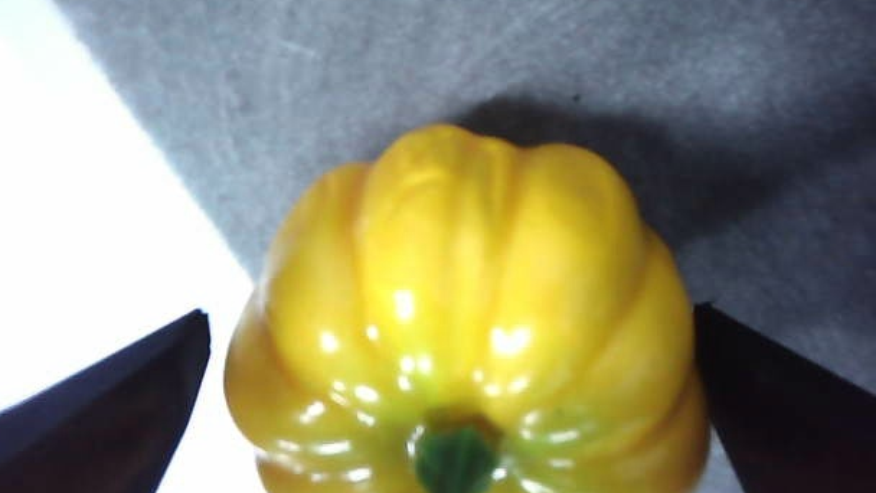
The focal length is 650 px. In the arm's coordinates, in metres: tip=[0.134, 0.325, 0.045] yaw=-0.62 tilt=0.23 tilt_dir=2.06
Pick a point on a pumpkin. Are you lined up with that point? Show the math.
Pumpkin: at (467, 333)
Going straight down, the gripper lands at: (454, 328)
Offset right in the image ≈ 0.007 m
Offset up in the image ≈ 0.016 m
Image right, in the arm's axes = (cos(yaw), sin(yaw)) = (cos(-0.62), sin(-0.62)) = (0.814, -0.581)
Image up, in the arm's axes = (-sin(yaw), cos(yaw)) = (0.581, 0.814)
Move = offset right × image right + offset up × image up = 0.007 × (0.814, -0.581) + 0.016 × (0.581, 0.814) = (0.015, 0.009) m
Target = tip + move = (0.134, 0.325) + (0.015, 0.009) = (0.149, 0.334) m
Length of the move = √(0.015² + 0.009²) = 0.017 m
Lined up (within 0.02 m)? 0.017 < 0.02, so yes
